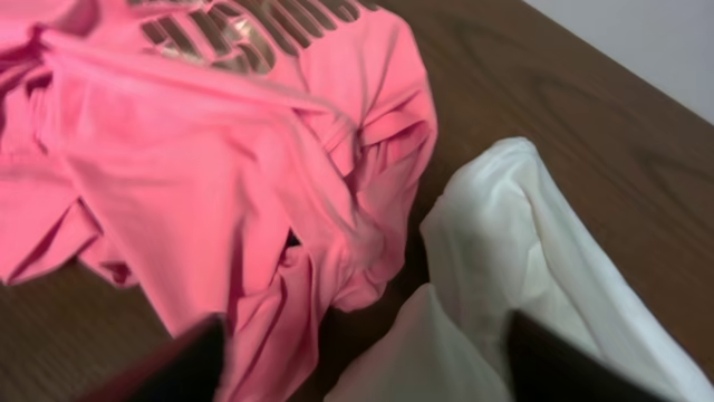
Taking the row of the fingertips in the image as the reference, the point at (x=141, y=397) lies below it.
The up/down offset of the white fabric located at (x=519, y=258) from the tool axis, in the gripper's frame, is 50 mm down.
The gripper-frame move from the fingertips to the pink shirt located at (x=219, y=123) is 68 mm to the left, 29 mm up and 105 mm forward.
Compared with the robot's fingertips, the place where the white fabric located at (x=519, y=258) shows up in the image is higher.
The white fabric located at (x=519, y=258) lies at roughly 210 mm from the camera.
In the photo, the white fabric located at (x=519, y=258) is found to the right of the gripper.
